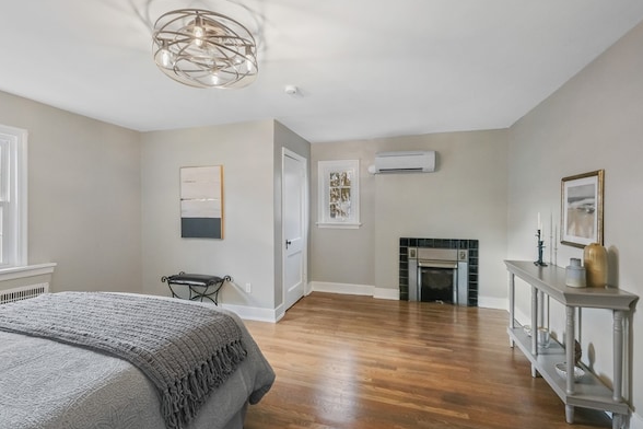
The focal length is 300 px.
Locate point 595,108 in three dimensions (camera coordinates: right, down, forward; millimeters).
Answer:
(1908, -738, 2130)

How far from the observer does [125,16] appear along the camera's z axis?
1584 mm

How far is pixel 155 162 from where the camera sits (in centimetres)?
392

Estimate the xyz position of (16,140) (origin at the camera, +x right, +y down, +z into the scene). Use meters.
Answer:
(-2.84, -0.69, 2.70)

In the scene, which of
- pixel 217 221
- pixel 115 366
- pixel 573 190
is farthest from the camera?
pixel 217 221

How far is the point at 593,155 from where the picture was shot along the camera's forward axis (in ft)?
7.07

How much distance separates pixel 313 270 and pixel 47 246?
3.25 metres

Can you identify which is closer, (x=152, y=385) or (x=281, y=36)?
(x=152, y=385)

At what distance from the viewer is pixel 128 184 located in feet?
12.5

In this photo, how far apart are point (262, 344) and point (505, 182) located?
3.60 meters

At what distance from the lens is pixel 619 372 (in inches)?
70.9

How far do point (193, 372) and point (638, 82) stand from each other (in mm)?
2818

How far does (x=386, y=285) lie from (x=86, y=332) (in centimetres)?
371

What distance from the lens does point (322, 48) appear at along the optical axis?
1.93m

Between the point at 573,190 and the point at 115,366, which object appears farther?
the point at 573,190

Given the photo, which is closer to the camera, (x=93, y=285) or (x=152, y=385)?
(x=152, y=385)

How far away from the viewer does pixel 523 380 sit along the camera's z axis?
2.35 metres

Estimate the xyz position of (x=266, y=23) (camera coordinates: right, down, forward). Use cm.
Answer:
(-31, -107, 166)

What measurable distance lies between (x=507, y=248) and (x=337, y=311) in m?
2.37

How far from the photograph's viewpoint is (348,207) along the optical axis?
15.3 feet

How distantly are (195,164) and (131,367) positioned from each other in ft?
9.88

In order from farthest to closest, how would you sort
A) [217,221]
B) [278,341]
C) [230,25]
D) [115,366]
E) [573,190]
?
[217,221]
[278,341]
[573,190]
[230,25]
[115,366]

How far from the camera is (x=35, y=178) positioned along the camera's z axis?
2.83 m
